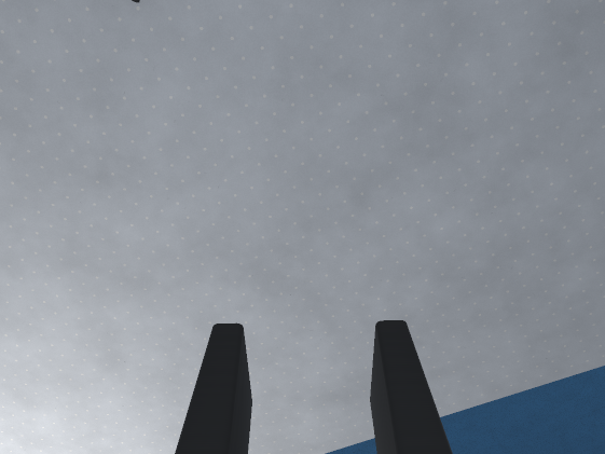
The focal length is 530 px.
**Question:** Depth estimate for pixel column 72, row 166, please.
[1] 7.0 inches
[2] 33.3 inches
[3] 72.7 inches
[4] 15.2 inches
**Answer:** [4] 15.2 inches

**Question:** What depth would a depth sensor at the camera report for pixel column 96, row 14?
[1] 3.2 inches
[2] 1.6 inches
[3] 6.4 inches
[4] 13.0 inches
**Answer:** [4] 13.0 inches

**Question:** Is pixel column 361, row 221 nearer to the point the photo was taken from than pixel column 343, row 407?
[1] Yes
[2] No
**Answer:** [1] Yes

